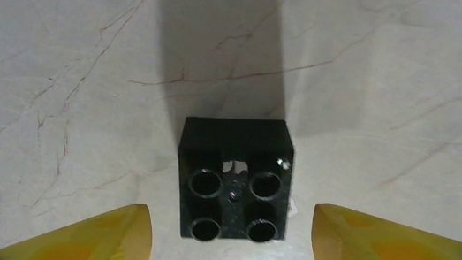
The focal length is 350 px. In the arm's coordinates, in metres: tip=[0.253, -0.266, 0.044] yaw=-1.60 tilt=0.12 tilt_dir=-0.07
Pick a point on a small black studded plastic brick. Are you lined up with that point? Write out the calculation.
Small black studded plastic brick: at (235, 175)
Spot straight below the gripper: (230, 209)
Offset right in the image ≈ 0.001 m
Offset up in the image ≈ 0.011 m
Image right, in the arm's axes = (cos(yaw), sin(yaw)) = (cos(-1.60), sin(-1.60)) = (-0.029, -1.000)
Image up, in the arm's axes = (-sin(yaw), cos(yaw)) = (1.000, -0.029)
Move = offset right × image right + offset up × image up = 0.001 × (-0.029, -1.000) + 0.011 × (1.000, -0.029) = (0.011, -0.001) m
Goal = tip + move = (0.253, -0.266) + (0.011, -0.001) = (0.264, -0.267) m
Length of the move = √(0.011² + (-0.001)²) = 0.011 m
Lined up (within 0.02 m)? 0.011 < 0.02, so yes
